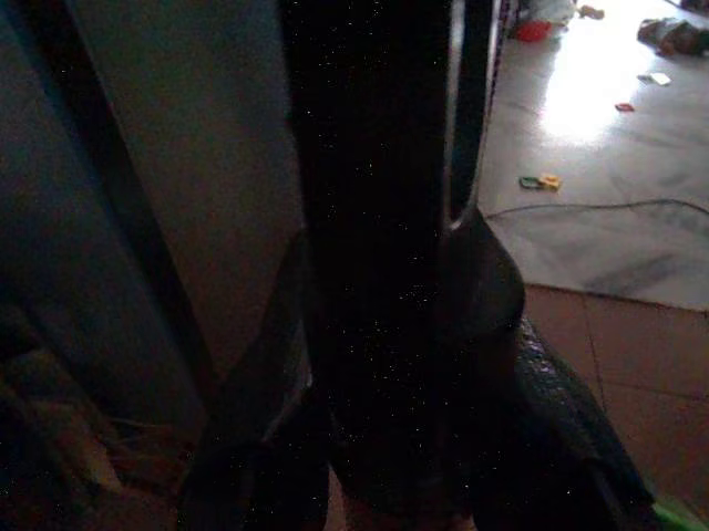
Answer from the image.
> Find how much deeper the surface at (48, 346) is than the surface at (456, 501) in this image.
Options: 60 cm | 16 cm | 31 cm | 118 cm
60 cm
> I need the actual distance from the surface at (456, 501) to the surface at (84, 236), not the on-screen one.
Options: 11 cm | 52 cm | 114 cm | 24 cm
52 cm
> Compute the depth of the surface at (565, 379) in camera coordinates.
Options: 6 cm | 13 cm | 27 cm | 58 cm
6 cm
